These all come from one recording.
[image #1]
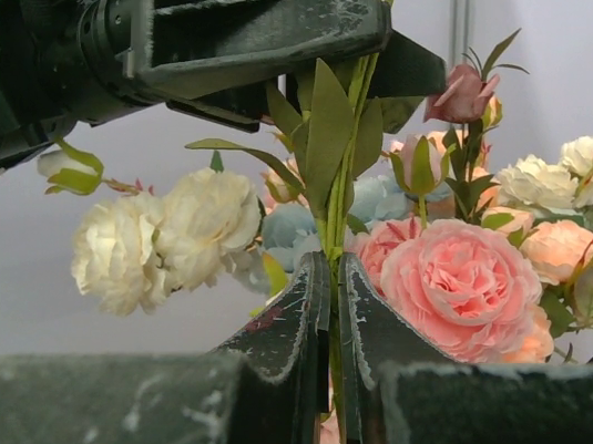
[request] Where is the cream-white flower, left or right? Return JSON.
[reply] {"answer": "left"}
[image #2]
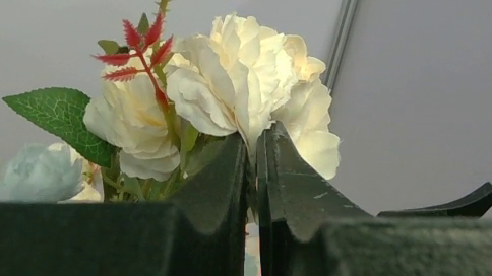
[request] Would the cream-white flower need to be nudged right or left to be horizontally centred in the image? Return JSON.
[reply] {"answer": "right"}
